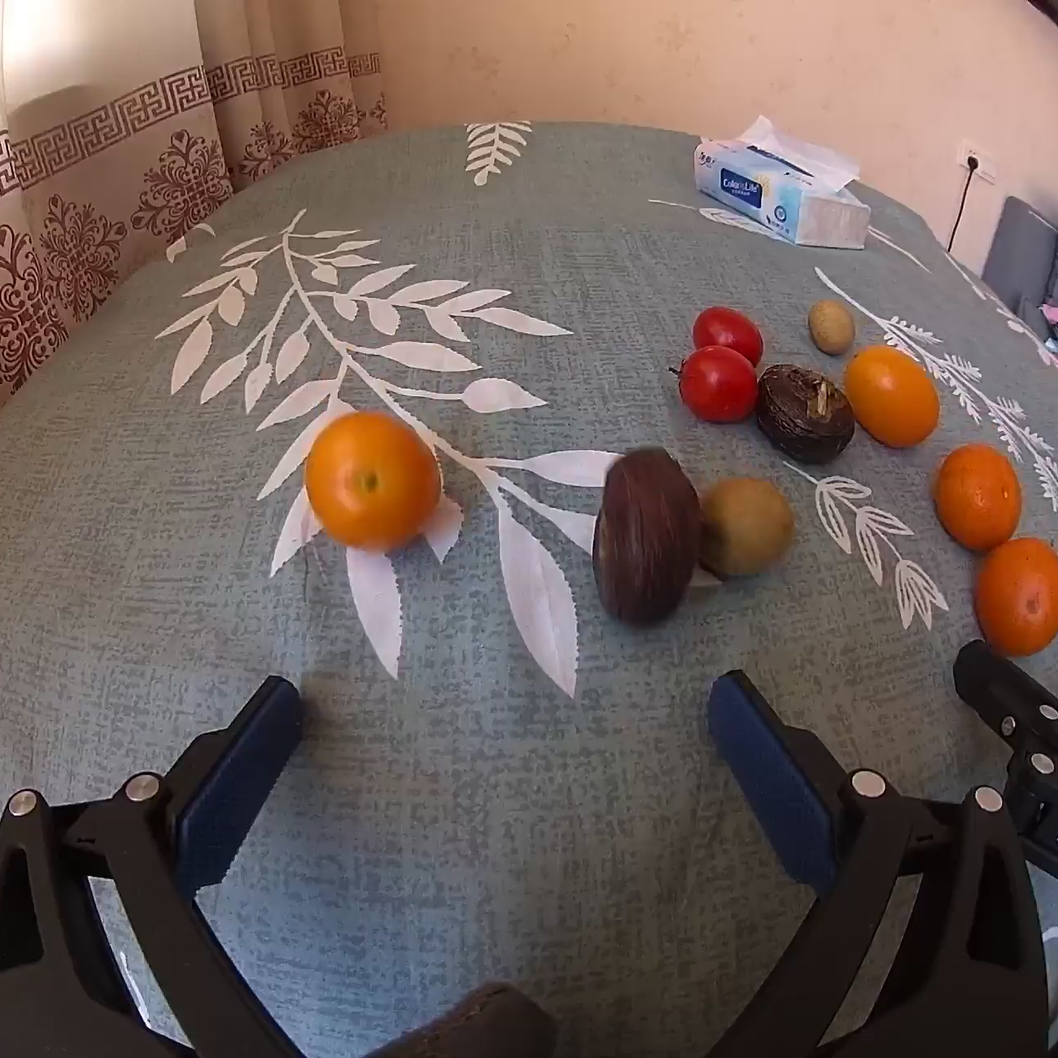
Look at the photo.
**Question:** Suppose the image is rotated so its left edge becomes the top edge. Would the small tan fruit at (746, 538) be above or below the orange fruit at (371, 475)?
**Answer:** Below

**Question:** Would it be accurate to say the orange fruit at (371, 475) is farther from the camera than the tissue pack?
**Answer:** No

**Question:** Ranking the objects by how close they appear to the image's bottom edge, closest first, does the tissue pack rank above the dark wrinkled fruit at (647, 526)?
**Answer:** No

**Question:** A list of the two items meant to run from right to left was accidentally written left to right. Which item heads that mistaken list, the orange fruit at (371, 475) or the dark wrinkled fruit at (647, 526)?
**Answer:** The orange fruit

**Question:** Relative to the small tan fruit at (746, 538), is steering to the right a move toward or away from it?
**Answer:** Toward

